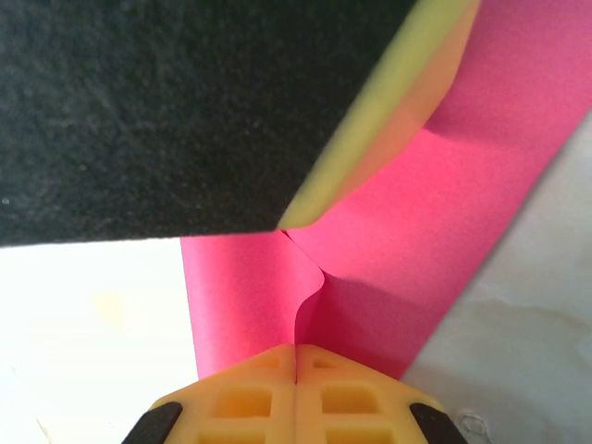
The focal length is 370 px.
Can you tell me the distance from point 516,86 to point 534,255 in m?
0.033

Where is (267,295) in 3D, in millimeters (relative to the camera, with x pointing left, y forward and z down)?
(8, 103, 20)

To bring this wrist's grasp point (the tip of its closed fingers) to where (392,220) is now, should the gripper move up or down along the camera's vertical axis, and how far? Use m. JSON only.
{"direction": "up", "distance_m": 0.037}

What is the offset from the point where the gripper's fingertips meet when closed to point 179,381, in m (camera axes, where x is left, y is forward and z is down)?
(0.040, 0.030, 0.018)

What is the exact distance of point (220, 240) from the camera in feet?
0.356

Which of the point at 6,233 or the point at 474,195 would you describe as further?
the point at 474,195

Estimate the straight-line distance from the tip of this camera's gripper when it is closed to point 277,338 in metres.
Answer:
0.011

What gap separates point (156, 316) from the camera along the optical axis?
0.129 meters

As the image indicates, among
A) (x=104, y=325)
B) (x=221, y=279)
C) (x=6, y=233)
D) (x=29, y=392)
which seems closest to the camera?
(x=6, y=233)

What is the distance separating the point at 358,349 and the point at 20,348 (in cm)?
18.4

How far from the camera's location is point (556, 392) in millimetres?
69

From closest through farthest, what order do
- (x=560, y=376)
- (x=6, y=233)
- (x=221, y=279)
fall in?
(x=6, y=233) < (x=560, y=376) < (x=221, y=279)

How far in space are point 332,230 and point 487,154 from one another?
0.125ft

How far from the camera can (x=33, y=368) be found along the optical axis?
0.578 feet

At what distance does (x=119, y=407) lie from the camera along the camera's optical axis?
0.462 feet

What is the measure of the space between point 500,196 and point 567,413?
4.3 centimetres

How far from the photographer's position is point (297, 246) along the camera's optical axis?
0.319 ft

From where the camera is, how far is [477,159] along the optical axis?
0.242 ft

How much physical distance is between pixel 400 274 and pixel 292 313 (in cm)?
3.2

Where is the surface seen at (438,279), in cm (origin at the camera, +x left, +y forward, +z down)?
(-3.1, 8.0, 1.2)

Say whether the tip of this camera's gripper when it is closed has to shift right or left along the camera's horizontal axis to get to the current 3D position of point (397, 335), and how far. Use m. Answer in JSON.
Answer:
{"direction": "right", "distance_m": 0.023}

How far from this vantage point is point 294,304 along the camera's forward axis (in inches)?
3.88

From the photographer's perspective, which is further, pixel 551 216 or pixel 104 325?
pixel 104 325

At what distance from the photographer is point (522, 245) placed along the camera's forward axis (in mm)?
72

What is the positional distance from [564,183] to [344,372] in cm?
5.6

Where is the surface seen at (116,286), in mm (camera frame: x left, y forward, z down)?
(71, 142, 24)

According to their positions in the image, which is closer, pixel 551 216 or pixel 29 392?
pixel 551 216
